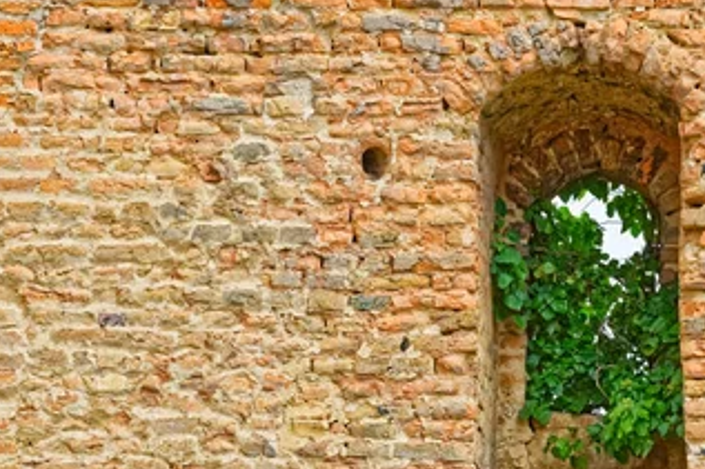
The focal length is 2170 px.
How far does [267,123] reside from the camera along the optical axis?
7.61m

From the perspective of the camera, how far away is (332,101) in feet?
25.0

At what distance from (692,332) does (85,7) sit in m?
2.42

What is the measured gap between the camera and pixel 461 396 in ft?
24.2

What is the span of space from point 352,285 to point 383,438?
0.54 m

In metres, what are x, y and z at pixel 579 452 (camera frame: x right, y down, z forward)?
(0.81, 0.78, 7.77)

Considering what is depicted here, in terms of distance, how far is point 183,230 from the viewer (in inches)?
297

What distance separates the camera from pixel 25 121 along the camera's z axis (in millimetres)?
7627

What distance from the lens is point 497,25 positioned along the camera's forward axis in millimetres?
7652

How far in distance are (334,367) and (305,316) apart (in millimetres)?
205

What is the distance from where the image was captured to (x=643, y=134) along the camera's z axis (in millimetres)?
7984

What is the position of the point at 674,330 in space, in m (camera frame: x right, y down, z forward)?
(1.16, 0.34, 7.76)

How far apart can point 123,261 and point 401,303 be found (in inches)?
38.3

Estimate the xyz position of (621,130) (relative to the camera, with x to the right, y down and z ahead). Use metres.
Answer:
(0.99, -0.39, 8.00)

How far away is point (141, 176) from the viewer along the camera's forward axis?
7569 millimetres

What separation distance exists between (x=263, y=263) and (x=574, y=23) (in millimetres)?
1389

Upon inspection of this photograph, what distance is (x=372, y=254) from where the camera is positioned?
7.50 m

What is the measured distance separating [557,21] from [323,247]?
116 centimetres
